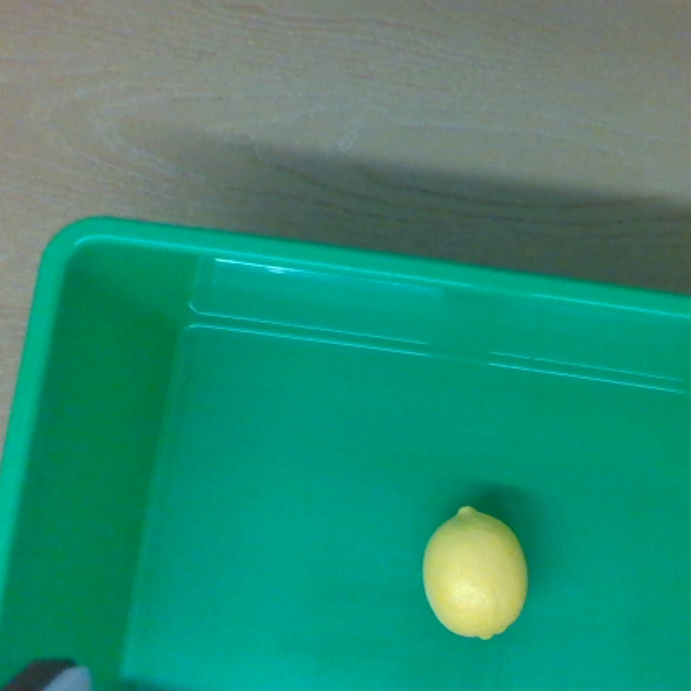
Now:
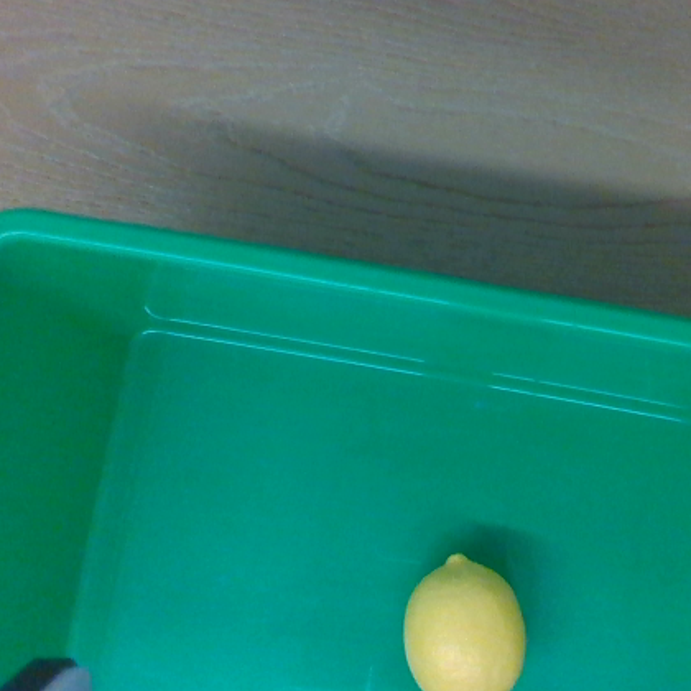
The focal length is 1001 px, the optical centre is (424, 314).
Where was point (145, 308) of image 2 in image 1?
[190, 305]
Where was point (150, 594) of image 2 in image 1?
[201, 553]
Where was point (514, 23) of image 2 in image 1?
[500, 51]
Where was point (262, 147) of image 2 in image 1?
[285, 164]
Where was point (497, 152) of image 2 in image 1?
[489, 162]
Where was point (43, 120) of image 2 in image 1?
[95, 147]
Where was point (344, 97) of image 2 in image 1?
[355, 119]
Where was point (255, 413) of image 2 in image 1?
[287, 394]
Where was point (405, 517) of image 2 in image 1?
[420, 480]
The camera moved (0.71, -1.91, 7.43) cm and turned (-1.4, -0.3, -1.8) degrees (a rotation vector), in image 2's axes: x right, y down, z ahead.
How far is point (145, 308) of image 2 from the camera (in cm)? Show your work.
Match in image 1: (190, 305)
Lens distortion: small
Without the rotation = (190, 305) rotated by (1.4, 0.3, 1.8) degrees = (196, 273)
Parallax in x = 196 - 145 = 51 px
Pixels from centre = 196 - 424 = -228 px
Depth = (focal length * move right - pixels from centre * move ahead) / parallax = (1001 * 0.71 - (-228) * 7.43) / 51 = (710.71 - (-1694.04)) / 51 = 2404.75 / 51 = 47.2 cm
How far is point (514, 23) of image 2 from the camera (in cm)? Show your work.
Match in image 1: (500, 51)
Lens distortion: small
Without the rotation = (500, 51) rotated by (1.4, 0.3, 1.8) degrees = (514, 27)
Parallax in y = 27 - 23 = 4 px, too small to triangulate
Estimated depth ≈ 50.1 cm
